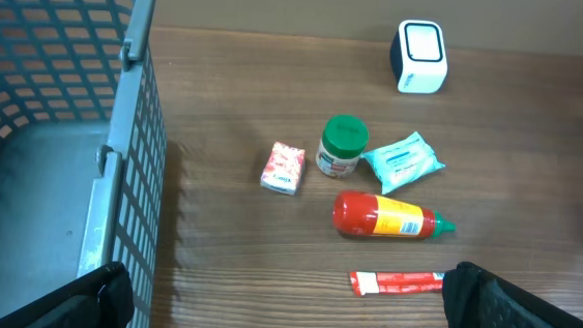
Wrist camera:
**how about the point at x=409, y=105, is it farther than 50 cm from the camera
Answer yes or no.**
yes

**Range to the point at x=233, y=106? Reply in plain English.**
The image puts the point at x=233, y=106 at a depth of 60.7 cm.

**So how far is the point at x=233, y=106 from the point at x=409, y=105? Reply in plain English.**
The point at x=409, y=105 lies at a distance from the point at x=233, y=106 of about 33.7 cm.

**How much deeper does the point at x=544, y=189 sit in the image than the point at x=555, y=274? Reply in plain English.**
The offset in depth of the point at x=544, y=189 relative to the point at x=555, y=274 is 7.9 cm.

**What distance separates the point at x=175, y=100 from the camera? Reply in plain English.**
The estimated depth of the point at x=175, y=100 from the camera is 60.2 cm.

